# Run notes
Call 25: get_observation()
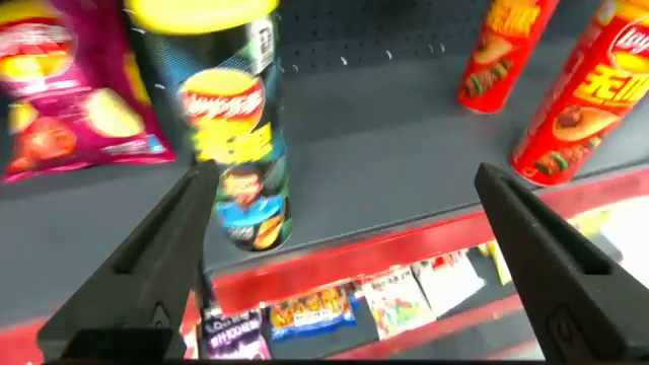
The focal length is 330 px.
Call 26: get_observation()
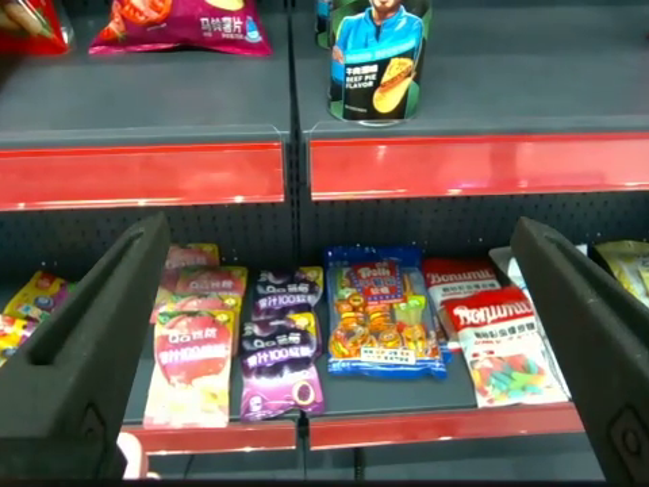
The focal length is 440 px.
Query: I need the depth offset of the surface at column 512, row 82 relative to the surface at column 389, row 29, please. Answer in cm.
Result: ~9.9 cm
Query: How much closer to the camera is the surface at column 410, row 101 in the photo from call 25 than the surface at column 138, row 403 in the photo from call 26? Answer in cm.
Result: 11.8 cm
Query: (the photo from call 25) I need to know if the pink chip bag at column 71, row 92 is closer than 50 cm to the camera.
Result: yes
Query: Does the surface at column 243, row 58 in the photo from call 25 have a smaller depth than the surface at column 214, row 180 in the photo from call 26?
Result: yes
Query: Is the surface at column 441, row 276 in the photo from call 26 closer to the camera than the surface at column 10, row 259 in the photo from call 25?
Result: no
